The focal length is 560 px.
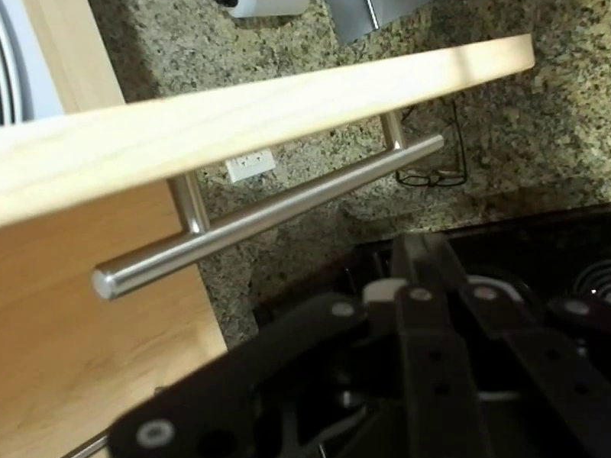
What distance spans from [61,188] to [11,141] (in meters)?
0.012

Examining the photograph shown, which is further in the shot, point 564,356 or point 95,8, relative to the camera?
point 95,8

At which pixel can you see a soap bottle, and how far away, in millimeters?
(269, 0), 1018 millimeters

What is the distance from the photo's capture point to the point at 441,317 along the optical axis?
11.8 cm

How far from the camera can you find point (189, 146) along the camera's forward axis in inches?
5.27

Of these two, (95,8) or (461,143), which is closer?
(95,8)

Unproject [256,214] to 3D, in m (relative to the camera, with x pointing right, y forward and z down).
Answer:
(-0.018, 0.201, -0.005)

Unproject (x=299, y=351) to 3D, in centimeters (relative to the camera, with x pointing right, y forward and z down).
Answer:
(-0.1, 10.6, 2.3)

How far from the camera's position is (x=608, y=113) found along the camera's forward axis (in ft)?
2.675

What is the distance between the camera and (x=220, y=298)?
102.5cm

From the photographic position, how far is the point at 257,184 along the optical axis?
1072 millimetres

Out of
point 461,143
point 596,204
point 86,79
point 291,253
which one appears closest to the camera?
point 86,79

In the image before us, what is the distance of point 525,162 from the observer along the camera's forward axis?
0.920 metres

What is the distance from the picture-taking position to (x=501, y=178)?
0.956 m

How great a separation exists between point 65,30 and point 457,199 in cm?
71.4

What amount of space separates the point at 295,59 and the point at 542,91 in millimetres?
505

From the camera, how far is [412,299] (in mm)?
125

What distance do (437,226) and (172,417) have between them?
3.343ft
